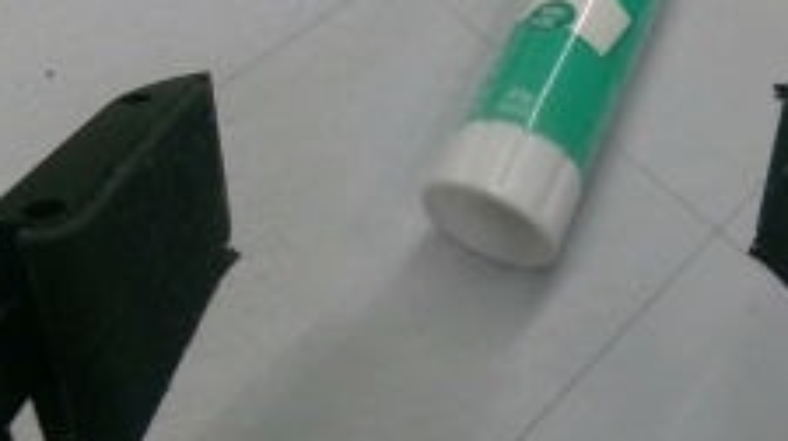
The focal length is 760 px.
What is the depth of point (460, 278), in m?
0.139
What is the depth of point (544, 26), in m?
0.138
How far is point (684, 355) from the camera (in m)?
0.134
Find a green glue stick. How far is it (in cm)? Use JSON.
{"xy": [502, 187], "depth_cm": 12.2}
